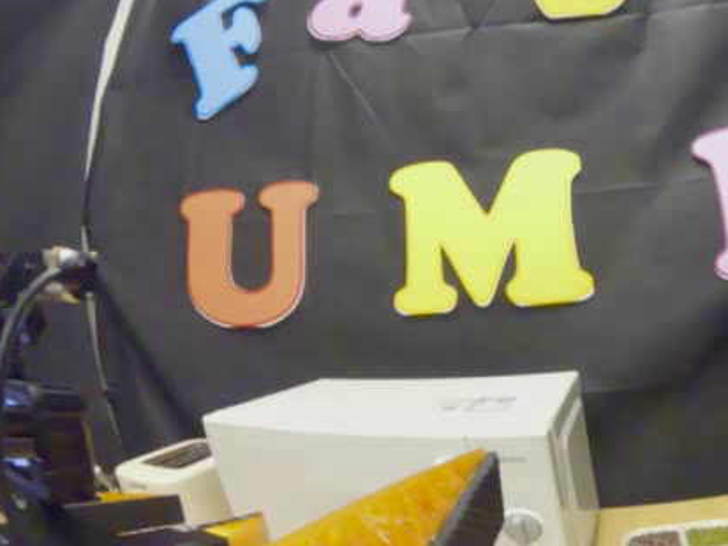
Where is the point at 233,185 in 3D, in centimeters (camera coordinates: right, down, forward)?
(-28.1, -19.0, 114.7)

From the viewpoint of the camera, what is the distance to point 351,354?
107.2cm

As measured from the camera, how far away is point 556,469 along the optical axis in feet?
1.622

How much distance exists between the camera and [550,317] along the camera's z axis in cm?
92.7

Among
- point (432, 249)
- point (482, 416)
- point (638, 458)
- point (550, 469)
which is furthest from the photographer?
point (432, 249)

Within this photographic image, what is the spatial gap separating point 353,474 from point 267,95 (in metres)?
0.881

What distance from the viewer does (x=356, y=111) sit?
1115 millimetres

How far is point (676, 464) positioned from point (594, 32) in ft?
3.070

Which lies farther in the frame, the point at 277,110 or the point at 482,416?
the point at 277,110

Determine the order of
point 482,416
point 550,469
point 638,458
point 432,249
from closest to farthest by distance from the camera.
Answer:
point 550,469 → point 482,416 → point 638,458 → point 432,249

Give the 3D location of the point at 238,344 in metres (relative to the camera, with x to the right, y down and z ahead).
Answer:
(-0.261, 0.157, 1.118)

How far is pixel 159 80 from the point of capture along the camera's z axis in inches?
46.03

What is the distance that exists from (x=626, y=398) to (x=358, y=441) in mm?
524

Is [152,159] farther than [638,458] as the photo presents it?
Yes

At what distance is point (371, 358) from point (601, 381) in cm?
42.5

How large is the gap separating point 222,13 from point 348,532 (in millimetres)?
1327

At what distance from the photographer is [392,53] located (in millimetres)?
1095

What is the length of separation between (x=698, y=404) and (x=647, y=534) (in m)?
0.319

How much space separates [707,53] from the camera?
0.817 m

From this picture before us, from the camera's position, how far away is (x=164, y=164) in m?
1.155

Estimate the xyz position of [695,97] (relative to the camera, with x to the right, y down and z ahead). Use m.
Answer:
(0.571, -0.365, 0.832)

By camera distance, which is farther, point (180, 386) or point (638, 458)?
point (180, 386)

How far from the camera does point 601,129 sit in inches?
36.10
